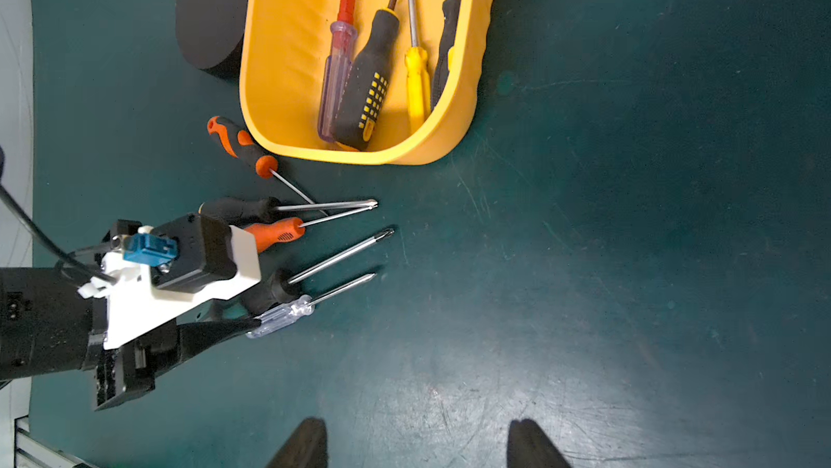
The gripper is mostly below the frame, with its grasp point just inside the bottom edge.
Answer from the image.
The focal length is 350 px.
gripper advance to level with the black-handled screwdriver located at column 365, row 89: 21 centimetres
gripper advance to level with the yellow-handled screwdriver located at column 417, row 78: 20 centimetres
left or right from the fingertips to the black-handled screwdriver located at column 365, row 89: Left
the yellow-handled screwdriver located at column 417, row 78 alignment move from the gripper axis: Right: 1 centimetre, then up: 8 centimetres
